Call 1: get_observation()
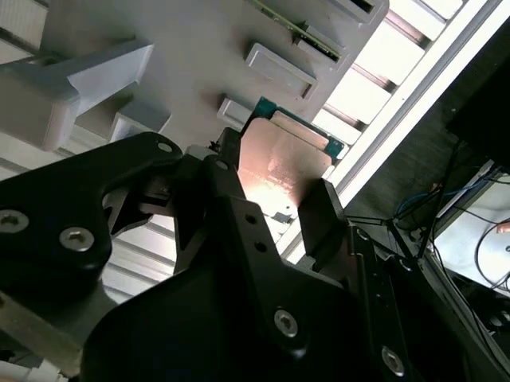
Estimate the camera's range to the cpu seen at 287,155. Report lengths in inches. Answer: around 5.6 in
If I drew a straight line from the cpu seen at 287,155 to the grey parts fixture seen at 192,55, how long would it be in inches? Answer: around 6.0 in
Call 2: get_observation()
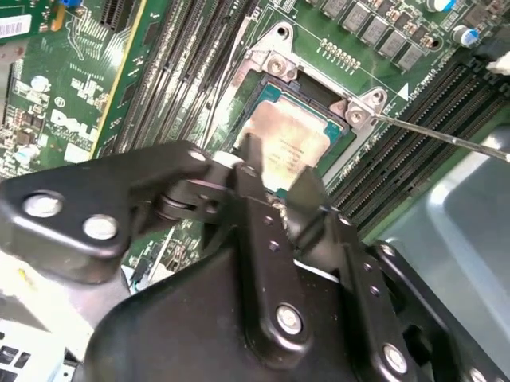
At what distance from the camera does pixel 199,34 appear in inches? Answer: around 5.6 in
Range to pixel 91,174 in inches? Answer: around 3.0 in
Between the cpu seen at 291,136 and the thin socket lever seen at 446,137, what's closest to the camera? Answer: the thin socket lever
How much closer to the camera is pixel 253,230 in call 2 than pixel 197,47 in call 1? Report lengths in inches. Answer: 6.5 in
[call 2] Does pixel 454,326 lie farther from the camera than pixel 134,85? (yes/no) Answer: no
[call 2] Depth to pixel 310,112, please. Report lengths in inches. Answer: around 6.2 in
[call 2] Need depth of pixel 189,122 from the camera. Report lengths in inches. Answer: around 6.5 in
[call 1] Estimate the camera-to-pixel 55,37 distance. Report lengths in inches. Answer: around 9.5 in
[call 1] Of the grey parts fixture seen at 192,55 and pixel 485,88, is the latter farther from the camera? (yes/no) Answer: yes
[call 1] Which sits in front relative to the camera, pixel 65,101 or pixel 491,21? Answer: pixel 65,101
